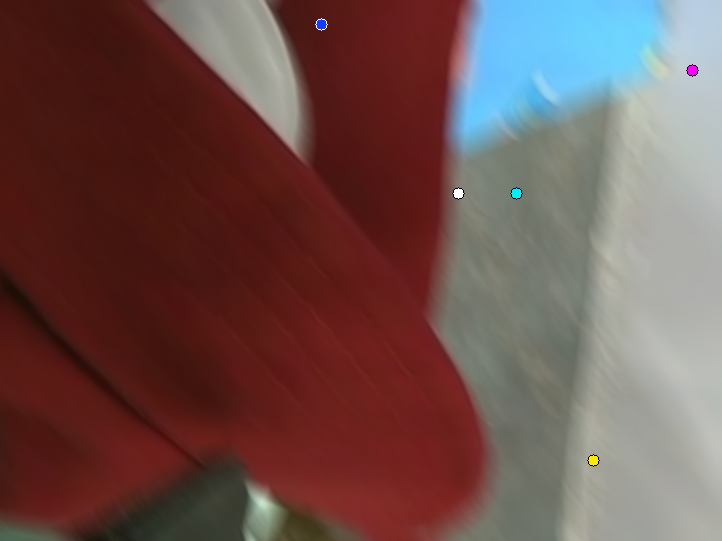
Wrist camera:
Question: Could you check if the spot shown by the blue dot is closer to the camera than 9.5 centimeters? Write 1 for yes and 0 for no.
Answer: 0

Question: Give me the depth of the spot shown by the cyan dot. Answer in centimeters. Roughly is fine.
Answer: The camera is 54 centimeters from the spot shown by the cyan dot.

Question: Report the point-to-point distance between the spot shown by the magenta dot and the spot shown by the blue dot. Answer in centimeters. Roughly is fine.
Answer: Somewhere around 38 centimeters.

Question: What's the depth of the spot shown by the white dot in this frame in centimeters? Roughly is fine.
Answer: The camera is 51 centimeters from the spot shown by the white dot.

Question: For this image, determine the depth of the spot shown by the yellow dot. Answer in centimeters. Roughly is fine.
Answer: Around 77 centimeters.

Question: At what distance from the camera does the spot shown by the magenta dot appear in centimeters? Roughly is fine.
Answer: 51 centimeters, roughly.

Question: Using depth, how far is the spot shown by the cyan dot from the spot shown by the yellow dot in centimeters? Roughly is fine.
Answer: About 33 centimeters.

